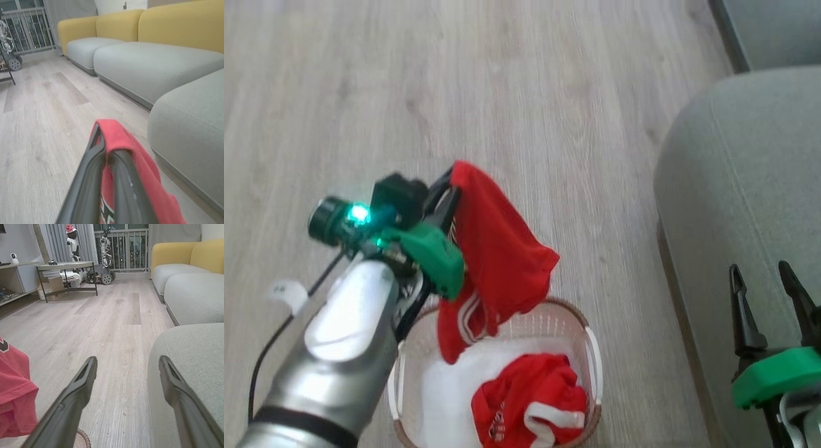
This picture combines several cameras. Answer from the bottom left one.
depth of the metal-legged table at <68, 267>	2.0 metres
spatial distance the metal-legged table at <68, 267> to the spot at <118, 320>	1.0 metres
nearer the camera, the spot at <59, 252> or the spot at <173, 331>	the spot at <173, 331>
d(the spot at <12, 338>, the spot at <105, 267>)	2.5 metres
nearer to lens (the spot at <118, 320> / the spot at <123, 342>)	the spot at <123, 342>
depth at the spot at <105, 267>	3.3 metres
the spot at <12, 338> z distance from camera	1.4 metres
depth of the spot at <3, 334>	1.5 metres
